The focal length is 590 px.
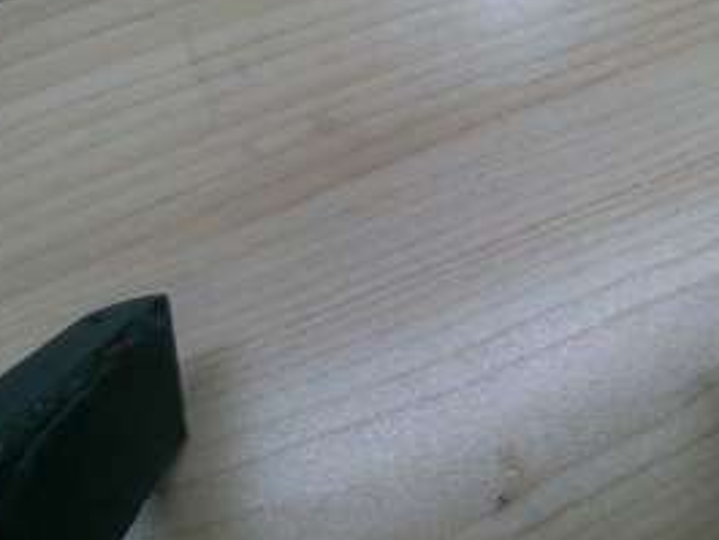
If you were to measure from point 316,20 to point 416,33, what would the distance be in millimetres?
24

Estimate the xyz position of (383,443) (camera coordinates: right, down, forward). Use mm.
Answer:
(4, 28, 96)

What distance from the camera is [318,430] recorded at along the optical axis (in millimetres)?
98

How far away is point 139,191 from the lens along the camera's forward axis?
123 millimetres

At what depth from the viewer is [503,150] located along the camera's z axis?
0.121 m

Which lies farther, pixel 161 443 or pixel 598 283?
pixel 598 283

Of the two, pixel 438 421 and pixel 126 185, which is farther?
pixel 126 185

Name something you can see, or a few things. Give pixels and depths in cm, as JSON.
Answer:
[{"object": "table", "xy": [440, 161], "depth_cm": 12.1}]

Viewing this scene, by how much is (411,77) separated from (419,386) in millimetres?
71

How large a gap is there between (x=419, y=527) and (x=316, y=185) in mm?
67

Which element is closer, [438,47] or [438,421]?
[438,421]

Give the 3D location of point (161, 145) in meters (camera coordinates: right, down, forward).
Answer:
(-0.041, -0.026, 0.128)

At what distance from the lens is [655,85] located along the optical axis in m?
0.125

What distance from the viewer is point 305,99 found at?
5.17 inches

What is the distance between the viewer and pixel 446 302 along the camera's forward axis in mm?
106

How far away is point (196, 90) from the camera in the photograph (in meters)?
0.135

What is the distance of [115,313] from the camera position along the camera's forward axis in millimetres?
81

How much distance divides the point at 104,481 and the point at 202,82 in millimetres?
93
